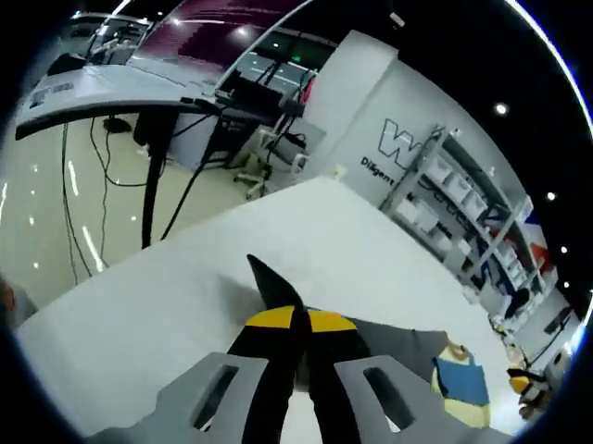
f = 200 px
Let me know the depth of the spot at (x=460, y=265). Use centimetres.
174.8

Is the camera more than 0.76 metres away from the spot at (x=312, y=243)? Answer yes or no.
No.

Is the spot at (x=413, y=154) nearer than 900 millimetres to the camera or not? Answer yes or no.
No.

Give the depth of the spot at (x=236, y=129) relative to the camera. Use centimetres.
186.9

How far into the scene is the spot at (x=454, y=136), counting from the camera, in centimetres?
146.3

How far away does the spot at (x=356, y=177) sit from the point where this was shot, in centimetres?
253.1

